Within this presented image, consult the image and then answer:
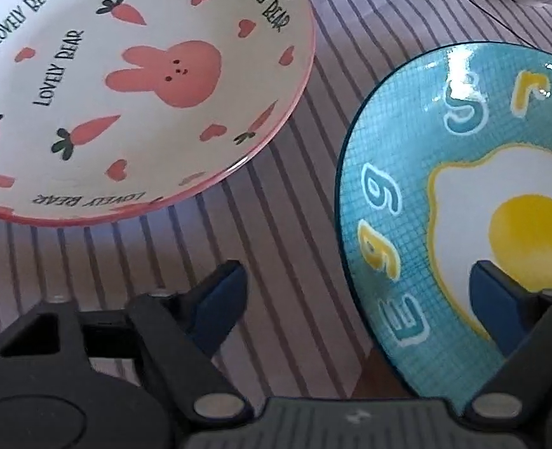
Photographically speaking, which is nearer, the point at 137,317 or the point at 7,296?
the point at 137,317

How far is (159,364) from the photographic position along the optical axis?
7.8 centimetres

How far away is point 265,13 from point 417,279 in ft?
0.497

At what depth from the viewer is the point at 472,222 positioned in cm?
20.2

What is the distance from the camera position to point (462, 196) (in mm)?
207

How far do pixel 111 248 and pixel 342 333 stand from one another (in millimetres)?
102

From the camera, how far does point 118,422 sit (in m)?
0.061

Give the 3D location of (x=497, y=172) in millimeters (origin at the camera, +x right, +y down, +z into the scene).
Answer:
(108, -24, 213)

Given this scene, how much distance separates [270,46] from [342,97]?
45mm

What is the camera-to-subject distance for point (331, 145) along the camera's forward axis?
0.221m

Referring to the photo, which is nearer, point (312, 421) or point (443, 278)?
point (312, 421)

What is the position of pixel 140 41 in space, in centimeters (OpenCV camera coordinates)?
(-7.5, -9.4, 23.4)

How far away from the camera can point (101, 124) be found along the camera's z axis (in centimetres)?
21.4

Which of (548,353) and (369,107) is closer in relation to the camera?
(548,353)

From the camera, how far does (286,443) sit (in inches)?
2.28

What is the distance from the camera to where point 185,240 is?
0.654 ft

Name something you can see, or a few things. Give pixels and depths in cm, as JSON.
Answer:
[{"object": "fried-egg design", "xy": [527, 172], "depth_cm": 21.4}, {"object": "pink rabbit-and-carrot plate", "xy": [114, 58], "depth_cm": 22.8}]
